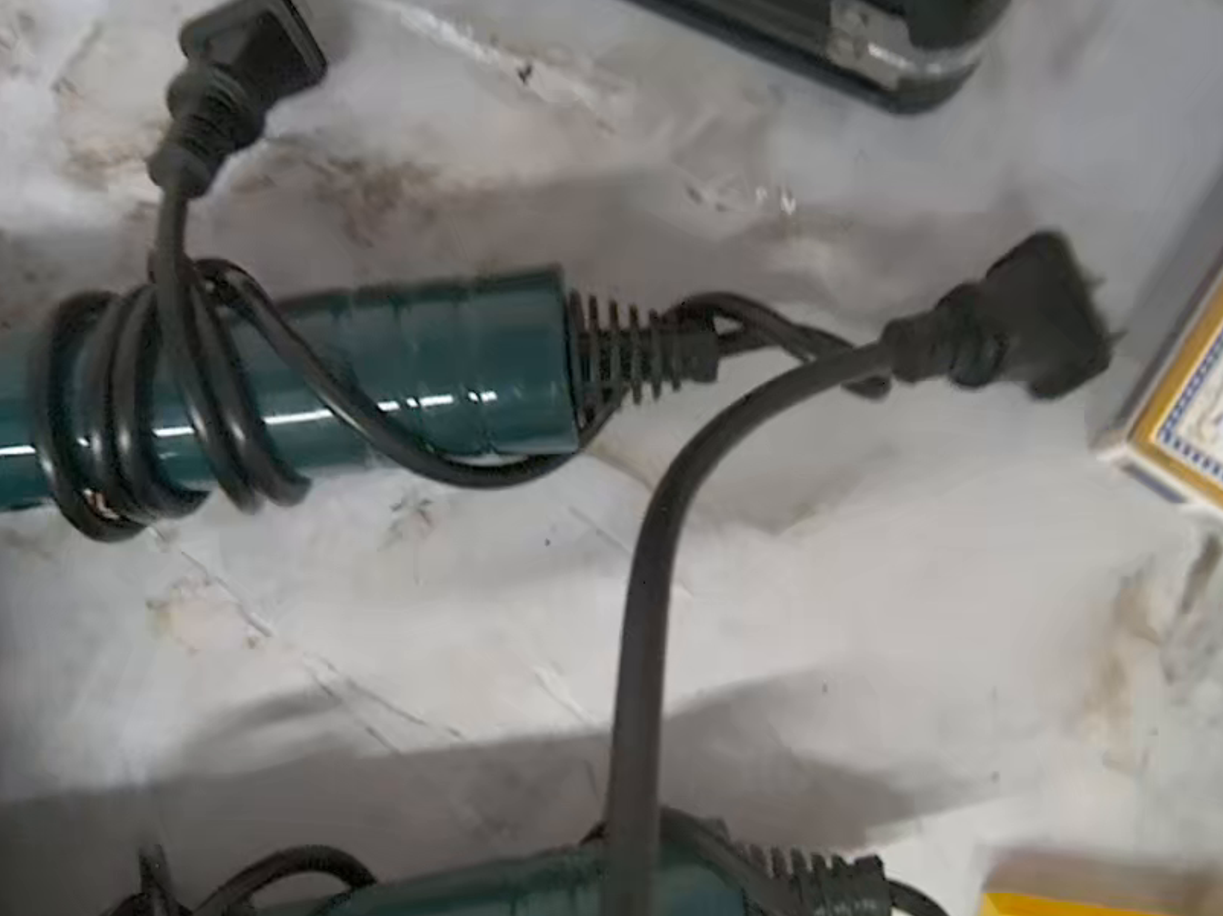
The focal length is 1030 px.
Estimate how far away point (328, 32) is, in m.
0.223
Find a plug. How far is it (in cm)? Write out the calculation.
Pixel: (253, 54)
Edge pixels: (180, 44), (263, 131)
Span in pixels = √((263 − 180)² + (131 − 44)²) = 120 px
Actual span ≈ 2.5 cm
Depth = focal length × actual span / span in pixels = 1030 × 2.5 / 120 = 21.5 cm
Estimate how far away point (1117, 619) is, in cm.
20.4
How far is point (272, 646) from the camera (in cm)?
22.6
